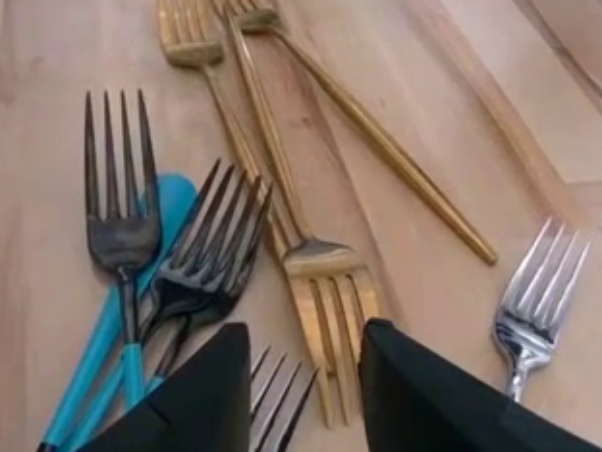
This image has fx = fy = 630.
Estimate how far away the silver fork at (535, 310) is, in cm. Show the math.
Real size ~ 2.2 cm
Edges: (502, 299), (563, 320)
Size in the image = sqrt((563 - 502)**2 + (320 - 299)**2) = 65 px
Depth = focal length * real size / size in the image = 630 * 2.2 / 65 = 21.3 cm
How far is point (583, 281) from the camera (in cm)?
23.2
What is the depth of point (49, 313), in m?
0.201
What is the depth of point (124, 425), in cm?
6.8
